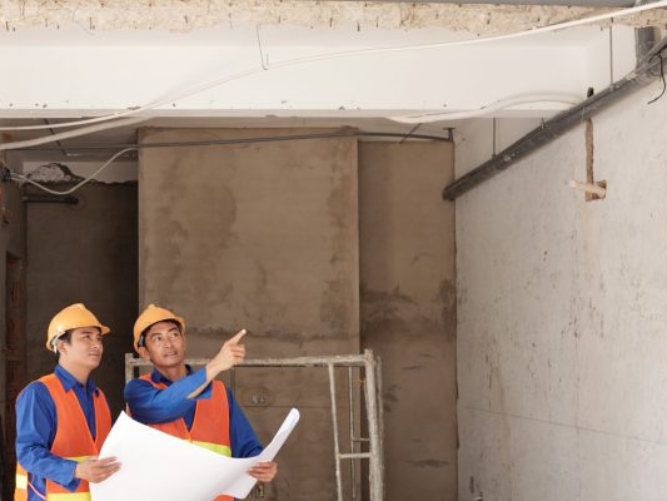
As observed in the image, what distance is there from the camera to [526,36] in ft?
18.8

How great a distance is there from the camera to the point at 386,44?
580 centimetres

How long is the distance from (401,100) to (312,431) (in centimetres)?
351

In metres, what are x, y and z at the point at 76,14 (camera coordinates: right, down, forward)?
(-0.92, -0.85, 3.71)

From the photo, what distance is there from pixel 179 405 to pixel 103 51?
9.08ft

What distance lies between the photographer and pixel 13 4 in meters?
3.66

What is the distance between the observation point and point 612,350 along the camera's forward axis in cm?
545

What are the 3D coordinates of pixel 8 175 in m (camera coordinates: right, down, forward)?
(-2.80, -0.64, 8.87)

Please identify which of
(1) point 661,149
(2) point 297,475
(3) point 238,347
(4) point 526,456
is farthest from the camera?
(2) point 297,475

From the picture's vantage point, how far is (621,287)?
533 centimetres

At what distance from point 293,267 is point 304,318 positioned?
0.44 metres

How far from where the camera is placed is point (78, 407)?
368 centimetres

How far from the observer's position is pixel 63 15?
373cm

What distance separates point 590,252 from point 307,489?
11.9 feet

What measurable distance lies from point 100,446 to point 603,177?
3.15 meters

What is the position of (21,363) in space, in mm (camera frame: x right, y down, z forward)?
(-2920, 1061, 9646)

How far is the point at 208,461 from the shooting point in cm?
352

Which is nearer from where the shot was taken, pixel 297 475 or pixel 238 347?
pixel 238 347

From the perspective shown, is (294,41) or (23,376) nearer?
(294,41)

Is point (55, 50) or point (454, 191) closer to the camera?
point (55, 50)

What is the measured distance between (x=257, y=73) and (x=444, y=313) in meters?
4.06

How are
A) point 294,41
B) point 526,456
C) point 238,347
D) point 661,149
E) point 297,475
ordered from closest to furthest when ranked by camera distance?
1. point 238,347
2. point 661,149
3. point 294,41
4. point 526,456
5. point 297,475

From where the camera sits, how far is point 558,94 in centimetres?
589
